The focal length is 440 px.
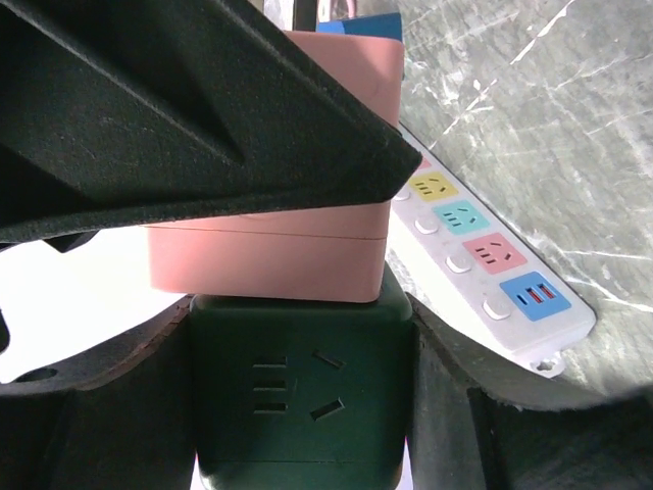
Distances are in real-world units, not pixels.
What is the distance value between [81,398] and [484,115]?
0.324 meters

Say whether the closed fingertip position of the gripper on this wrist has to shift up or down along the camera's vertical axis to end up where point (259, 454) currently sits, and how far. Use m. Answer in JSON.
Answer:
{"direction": "down", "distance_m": 0.036}

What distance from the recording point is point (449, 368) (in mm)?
87

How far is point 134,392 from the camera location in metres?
0.084

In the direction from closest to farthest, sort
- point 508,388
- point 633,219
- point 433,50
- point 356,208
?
point 508,388
point 356,208
point 633,219
point 433,50

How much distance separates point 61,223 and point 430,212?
0.961ft

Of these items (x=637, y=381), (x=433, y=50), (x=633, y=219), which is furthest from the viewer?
(x=433, y=50)

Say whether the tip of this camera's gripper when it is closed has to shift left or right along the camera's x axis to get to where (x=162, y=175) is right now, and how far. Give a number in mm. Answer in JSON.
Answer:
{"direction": "left", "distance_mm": 26}

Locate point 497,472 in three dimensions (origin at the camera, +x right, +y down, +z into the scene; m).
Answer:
(0.026, 0.034, 0.066)

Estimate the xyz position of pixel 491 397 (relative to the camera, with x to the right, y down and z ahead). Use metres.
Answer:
(0.026, 0.024, 0.068)

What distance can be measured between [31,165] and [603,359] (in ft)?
1.062

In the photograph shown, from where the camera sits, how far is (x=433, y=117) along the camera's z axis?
388 millimetres

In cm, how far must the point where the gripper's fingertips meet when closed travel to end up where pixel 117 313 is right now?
58.7

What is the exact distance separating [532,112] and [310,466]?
0.850ft

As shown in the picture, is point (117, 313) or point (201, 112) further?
point (117, 313)

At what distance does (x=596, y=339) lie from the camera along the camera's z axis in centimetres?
28.4

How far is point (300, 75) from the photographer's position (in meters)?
0.082

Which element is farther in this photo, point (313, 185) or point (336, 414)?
point (336, 414)

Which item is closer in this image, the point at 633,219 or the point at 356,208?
the point at 356,208

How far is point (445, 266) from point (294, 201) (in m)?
0.230

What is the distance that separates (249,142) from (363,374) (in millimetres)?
61

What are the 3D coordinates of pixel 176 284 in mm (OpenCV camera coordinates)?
(-35, 9, 102)

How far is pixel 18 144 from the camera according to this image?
0.266ft

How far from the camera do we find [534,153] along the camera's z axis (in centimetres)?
29.0

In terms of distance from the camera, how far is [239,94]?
82 mm

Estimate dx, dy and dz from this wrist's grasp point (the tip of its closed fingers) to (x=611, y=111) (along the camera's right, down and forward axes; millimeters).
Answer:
(157, -89, 82)

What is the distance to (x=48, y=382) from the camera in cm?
7.2
